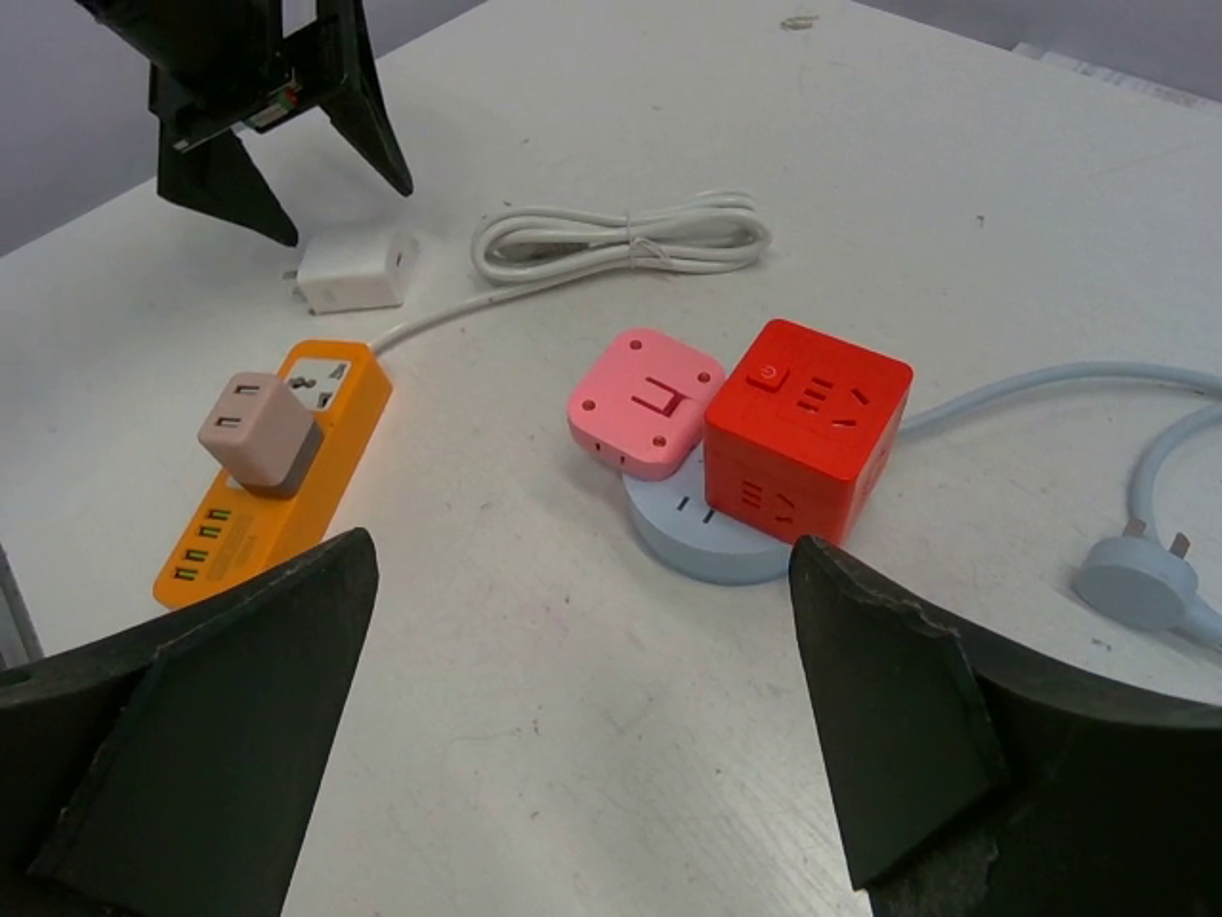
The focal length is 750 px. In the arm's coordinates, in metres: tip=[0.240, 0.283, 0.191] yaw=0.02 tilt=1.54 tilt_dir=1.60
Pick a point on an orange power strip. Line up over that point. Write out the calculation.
Orange power strip: pixel (239, 533)
Spot straight below the gripper: (656, 787)
Error right in the image ≈ -0.186 m
Error up in the image ≈ 0.106 m
Image right, in the arm's axes = (cos(yaw), sin(yaw)) = (cos(0.02), sin(0.02)) = (1.000, 0.020)
Image up, in the arm's axes = (-sin(yaw), cos(yaw)) = (-0.020, 1.000)
Move = error right · image right + error up · image up = -0.186 · (1.000, 0.020) + 0.106 · (-0.020, 1.000) = (-0.188, 0.102) m
Goal = tip + move = (0.240, 0.283) + (-0.188, 0.102) = (0.052, 0.385) m
Length of the move = √((-0.188)² + 0.102²) = 0.214 m
Lined up to begin with (within 0.02 m)? 0.214 ≥ 0.02, so no
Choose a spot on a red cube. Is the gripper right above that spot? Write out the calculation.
Red cube: pixel (804, 419)
Spot straight below the gripper: (656, 787)
Error right in the image ≈ 0.064 m
Error up in the image ≈ 0.099 m
Image right, in the arm's axes = (cos(yaw), sin(yaw)) = (cos(0.02), sin(0.02)) = (1.000, 0.020)
Image up, in the arm's axes = (-sin(yaw), cos(yaw)) = (-0.020, 1.000)
Move = error right · image right + error up · image up = 0.064 · (1.000, 0.020) + 0.099 · (-0.020, 1.000) = (0.062, 0.100) m
Goal = tip + move = (0.240, 0.283) + (0.062, 0.100) = (0.302, 0.383) m
Length of the move = √(0.062² + 0.100²) = 0.118 m
Lined up (within 0.02 m)? 0.118 ≥ 0.02, so no
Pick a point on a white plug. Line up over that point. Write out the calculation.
White plug: pixel (354, 268)
Spot straight below the gripper: (656, 787)
Error right in the image ≈ -0.166 m
Error up in the image ≈ 0.283 m
Image right, in the arm's axes = (cos(yaw), sin(yaw)) = (cos(0.02), sin(0.02)) = (1.000, 0.020)
Image up, in the arm's axes = (-sin(yaw), cos(yaw)) = (-0.020, 1.000)
Move = error right · image right + error up · image up = -0.166 · (1.000, 0.020) + 0.283 · (-0.020, 1.000) = (-0.172, 0.280) m
Goal = tip + move = (0.240, 0.283) + (-0.172, 0.280) = (0.068, 0.563) m
Length of the move = √((-0.172)² + 0.280²) = 0.329 m
Lined up to begin with (within 0.02 m)? 0.329 ≥ 0.02, so no
